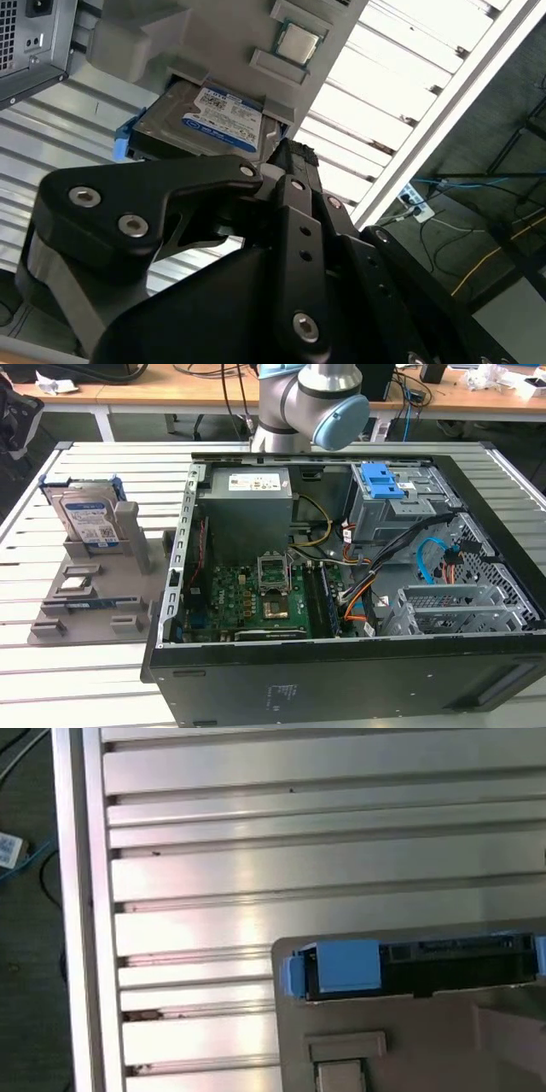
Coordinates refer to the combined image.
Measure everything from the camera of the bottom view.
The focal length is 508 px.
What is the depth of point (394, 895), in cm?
37.4
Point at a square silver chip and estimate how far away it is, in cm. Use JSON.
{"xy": [338, 1086], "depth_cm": 35.3}
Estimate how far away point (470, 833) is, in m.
0.380
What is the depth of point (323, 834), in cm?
37.8
